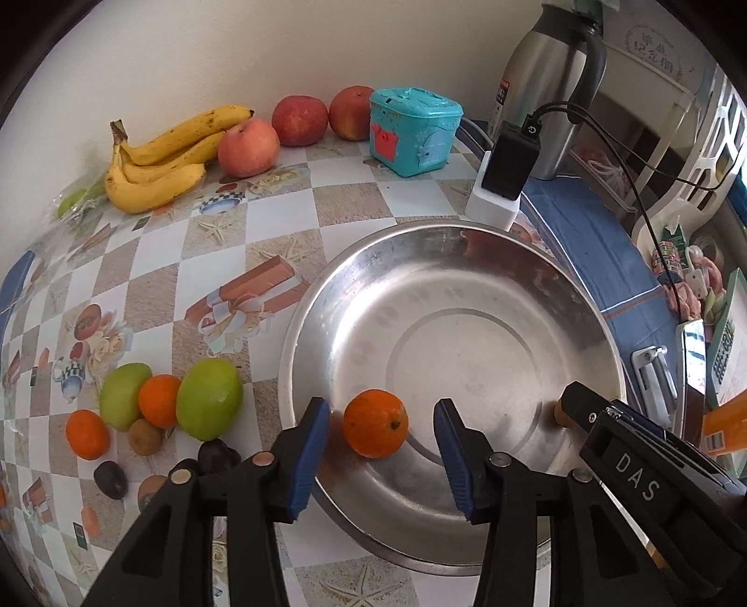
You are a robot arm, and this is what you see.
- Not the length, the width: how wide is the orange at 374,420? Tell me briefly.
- The estimated width of the orange at 374,420 is 3.4 centimetres.
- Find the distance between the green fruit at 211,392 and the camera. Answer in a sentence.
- The distance between the lens and the green fruit at 211,392 is 13.4 centimetres.
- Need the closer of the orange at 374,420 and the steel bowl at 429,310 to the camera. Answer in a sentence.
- Out of the orange at 374,420 and the steel bowl at 429,310, closest to the camera is the orange.
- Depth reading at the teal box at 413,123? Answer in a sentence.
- The camera sees the teal box at 413,123 at a depth of 21.5 centimetres.
